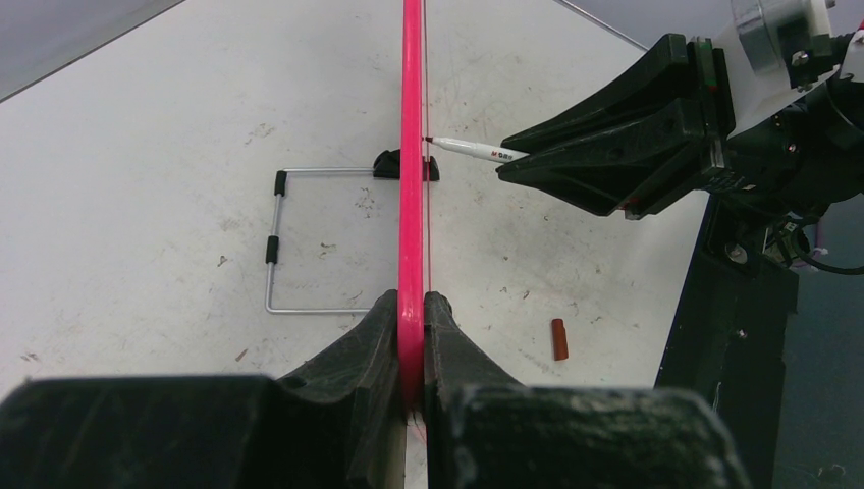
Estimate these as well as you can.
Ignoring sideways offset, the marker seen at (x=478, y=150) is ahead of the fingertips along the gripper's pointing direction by 15.2 cm.
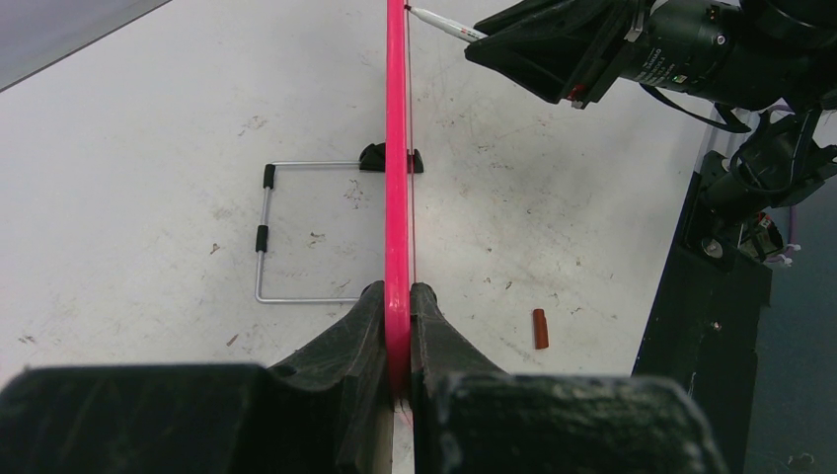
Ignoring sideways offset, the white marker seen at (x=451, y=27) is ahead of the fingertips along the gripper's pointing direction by 23.7 cm.
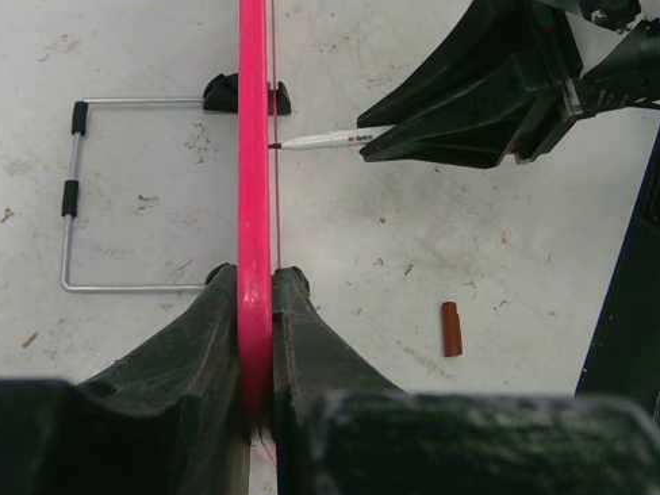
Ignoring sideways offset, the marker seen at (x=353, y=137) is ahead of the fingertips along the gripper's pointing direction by 17.2 cm.
